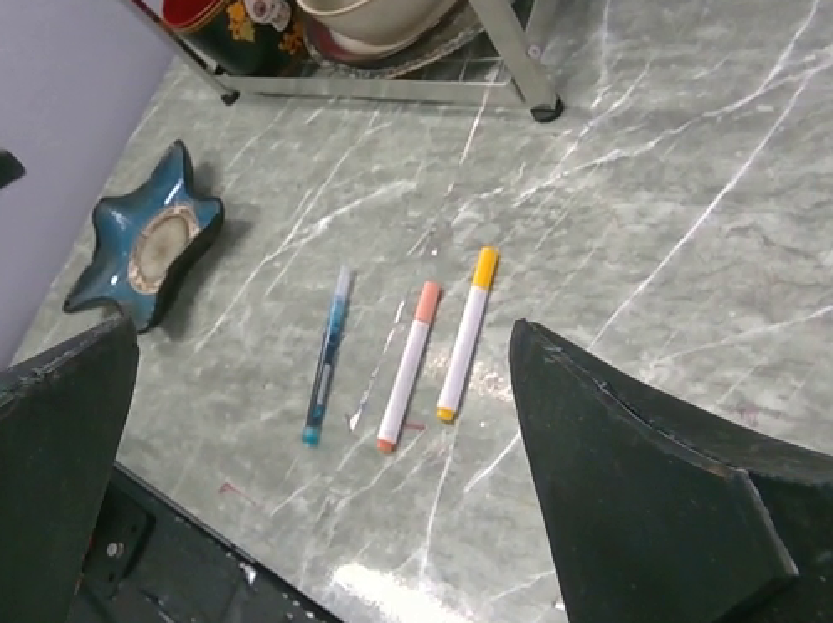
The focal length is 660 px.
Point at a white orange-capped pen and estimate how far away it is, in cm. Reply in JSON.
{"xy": [428, 297], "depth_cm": 47.4}
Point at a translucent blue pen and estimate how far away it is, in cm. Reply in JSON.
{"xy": [336, 319], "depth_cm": 52.2}
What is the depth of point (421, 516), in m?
0.416
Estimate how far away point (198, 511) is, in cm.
52.0
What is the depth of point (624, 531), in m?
0.088
